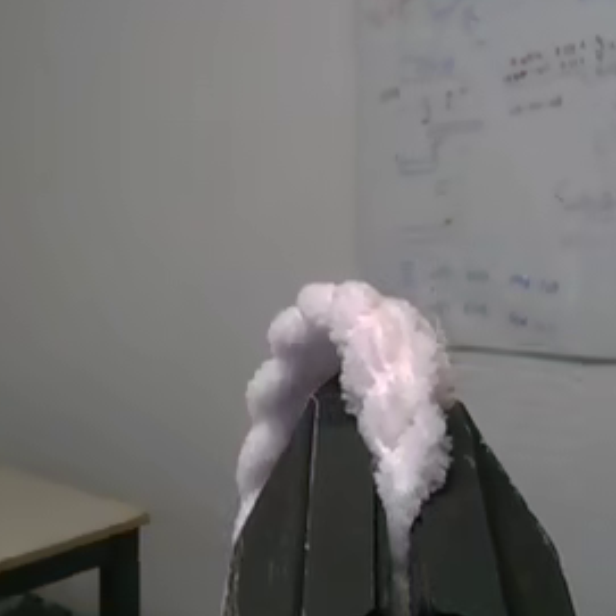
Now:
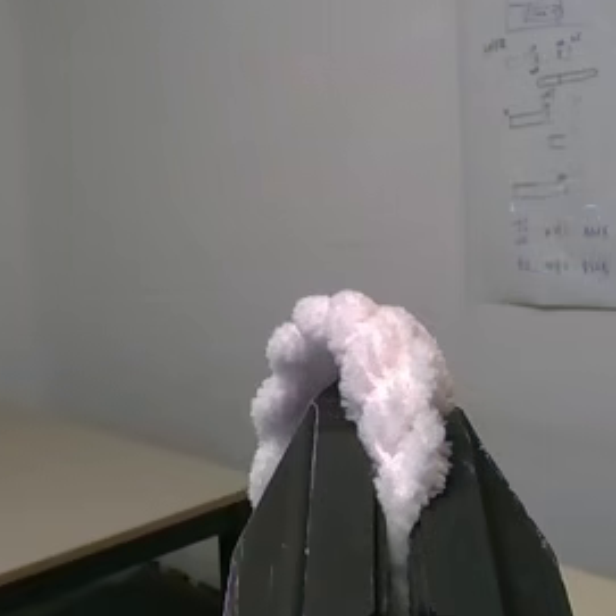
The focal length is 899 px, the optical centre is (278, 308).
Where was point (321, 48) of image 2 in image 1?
[223, 87]
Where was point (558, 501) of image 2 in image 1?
hidden
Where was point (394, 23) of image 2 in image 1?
[294, 67]
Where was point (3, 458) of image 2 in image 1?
out of view
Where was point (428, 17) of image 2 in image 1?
[326, 63]
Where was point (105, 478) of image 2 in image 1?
out of view
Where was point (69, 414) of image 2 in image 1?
out of view
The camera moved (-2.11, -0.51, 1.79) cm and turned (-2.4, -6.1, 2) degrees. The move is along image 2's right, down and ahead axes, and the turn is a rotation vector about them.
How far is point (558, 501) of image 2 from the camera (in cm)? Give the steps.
Match in image 1: hidden, so can't triangulate
Depth by eye ~ 137.3 cm
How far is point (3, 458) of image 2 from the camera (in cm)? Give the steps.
Match in image 1: out of view, so can't triangulate
Depth by eye ~ 150.7 cm
